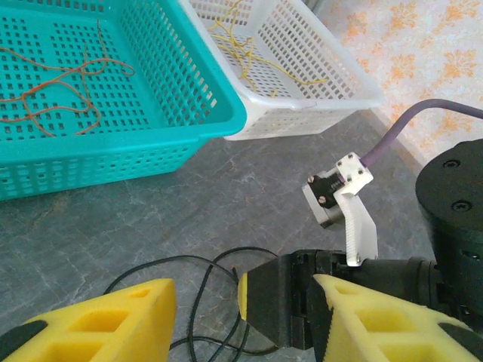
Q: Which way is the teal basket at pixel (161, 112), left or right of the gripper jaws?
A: left
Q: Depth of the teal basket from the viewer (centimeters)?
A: 36.0
